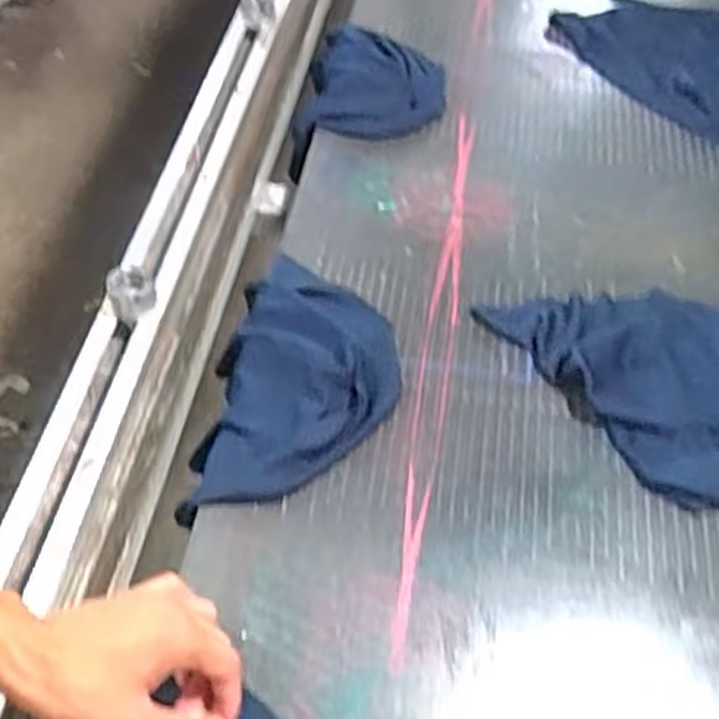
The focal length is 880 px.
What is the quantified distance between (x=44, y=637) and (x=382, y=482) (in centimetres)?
27.4

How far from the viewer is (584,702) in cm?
59.3

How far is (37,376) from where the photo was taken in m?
1.677

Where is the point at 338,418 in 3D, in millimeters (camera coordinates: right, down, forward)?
(-17, 46, 693)

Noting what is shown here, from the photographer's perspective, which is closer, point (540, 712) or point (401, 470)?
point (540, 712)

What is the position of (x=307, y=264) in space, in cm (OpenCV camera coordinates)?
(-4.8, -8.7, 80.4)

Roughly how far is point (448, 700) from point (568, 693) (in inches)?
3.10

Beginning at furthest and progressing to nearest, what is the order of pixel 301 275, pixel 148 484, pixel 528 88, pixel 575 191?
pixel 528 88
pixel 575 191
pixel 301 275
pixel 148 484

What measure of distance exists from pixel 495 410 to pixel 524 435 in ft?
0.097

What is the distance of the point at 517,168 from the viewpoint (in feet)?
2.989

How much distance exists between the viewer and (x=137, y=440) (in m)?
0.660

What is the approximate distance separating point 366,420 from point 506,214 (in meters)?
0.284

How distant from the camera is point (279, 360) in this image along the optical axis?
71.2 cm

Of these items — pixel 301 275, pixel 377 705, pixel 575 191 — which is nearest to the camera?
pixel 377 705

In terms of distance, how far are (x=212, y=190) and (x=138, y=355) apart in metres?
0.219

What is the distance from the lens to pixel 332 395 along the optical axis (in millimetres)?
702

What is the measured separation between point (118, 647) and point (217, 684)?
0.073 metres

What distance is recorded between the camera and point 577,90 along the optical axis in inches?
39.69

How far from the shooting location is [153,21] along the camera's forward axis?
2455 millimetres

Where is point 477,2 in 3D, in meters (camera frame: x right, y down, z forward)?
(0.152, -0.459, 1.113)

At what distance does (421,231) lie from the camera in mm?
832

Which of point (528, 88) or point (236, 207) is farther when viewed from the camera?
point (528, 88)

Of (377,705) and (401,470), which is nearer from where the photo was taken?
(377,705)
